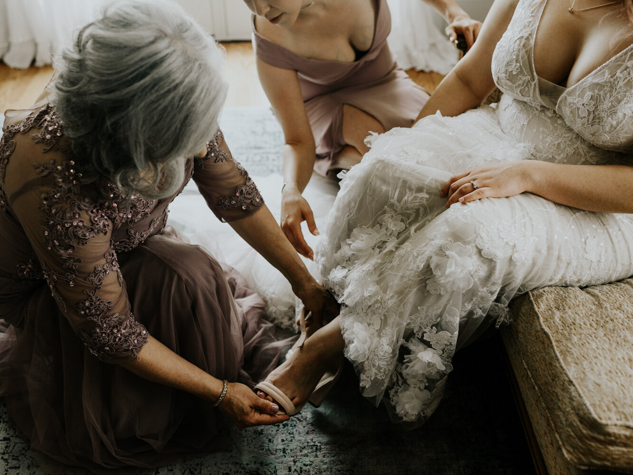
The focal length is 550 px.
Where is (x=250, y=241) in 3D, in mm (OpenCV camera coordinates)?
(-174, 10, 1434)

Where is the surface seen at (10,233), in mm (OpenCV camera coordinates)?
(-650, -8, 1144)

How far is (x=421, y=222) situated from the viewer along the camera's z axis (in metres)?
1.25

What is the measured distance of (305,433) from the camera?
139 centimetres

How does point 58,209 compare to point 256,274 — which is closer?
point 58,209

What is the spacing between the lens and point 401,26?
3.18 meters

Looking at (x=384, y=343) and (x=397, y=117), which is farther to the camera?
(x=397, y=117)

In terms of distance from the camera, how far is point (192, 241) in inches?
71.7

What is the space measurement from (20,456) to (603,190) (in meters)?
1.49

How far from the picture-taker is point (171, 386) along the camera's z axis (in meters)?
1.25

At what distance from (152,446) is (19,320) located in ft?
1.53

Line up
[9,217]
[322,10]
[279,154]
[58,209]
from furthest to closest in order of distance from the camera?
[279,154]
[322,10]
[9,217]
[58,209]

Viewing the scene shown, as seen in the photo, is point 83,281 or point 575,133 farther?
point 575,133

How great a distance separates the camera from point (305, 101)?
2.04 metres

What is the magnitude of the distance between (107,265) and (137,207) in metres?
0.14

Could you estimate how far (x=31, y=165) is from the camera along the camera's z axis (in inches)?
37.1

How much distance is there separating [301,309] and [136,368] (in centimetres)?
54

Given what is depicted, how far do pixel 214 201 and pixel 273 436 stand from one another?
2.01 ft

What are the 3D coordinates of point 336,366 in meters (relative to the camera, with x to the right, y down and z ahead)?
(0.05, 0.34, 1.43)

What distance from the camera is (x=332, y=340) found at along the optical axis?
1331 mm

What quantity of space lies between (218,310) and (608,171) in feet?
3.08

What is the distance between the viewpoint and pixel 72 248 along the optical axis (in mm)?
963

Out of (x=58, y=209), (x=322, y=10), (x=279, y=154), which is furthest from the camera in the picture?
(x=279, y=154)
